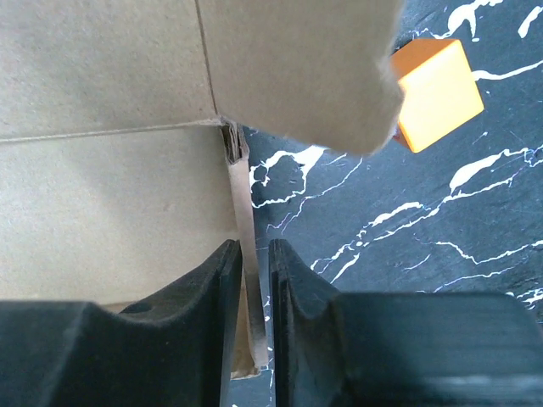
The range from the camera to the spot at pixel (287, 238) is 6.7 inches.
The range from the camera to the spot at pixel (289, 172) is 6.0 inches.
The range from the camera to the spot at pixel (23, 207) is 5.7 inches.
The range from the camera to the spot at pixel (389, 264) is 7.2 inches.
